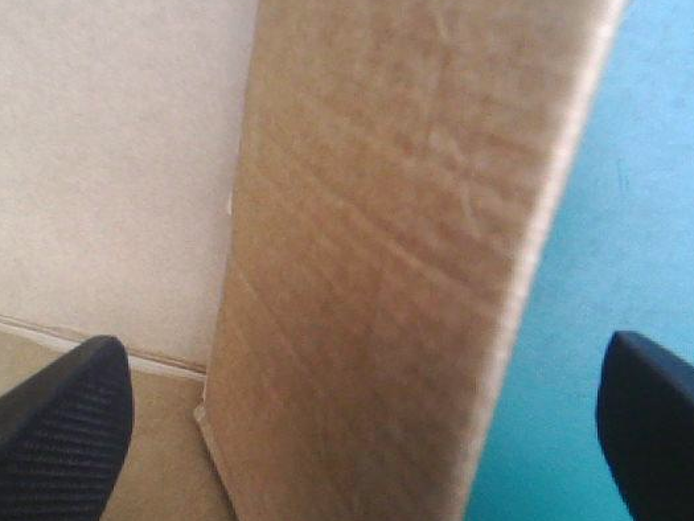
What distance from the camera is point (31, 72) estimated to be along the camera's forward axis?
17.0 centimetres

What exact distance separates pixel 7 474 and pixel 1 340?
4.61 inches

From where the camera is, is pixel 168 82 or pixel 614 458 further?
pixel 168 82

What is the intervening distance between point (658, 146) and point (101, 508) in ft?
0.51

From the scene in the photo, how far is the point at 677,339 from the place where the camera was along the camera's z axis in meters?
0.19

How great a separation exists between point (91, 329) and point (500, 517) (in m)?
0.14

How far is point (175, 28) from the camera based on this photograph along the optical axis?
0.17 metres

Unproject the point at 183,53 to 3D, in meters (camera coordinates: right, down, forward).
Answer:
(-0.043, -0.054, 0.167)

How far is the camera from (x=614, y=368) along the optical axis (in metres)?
0.12

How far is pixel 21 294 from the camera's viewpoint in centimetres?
19.1

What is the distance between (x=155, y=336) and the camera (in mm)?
195

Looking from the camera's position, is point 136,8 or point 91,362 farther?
point 136,8

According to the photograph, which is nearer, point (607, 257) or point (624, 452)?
point (624, 452)

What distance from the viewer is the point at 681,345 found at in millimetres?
192

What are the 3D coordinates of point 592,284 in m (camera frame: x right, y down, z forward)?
(0.071, 0.007, 0.189)

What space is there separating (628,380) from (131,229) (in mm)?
133

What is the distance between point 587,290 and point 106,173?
0.14 meters

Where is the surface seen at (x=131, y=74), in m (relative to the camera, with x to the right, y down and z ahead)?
(-0.057, -0.049, 0.170)

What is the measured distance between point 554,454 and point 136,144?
0.15 metres

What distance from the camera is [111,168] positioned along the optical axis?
0.585 feet

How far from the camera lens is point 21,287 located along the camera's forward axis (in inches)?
7.51
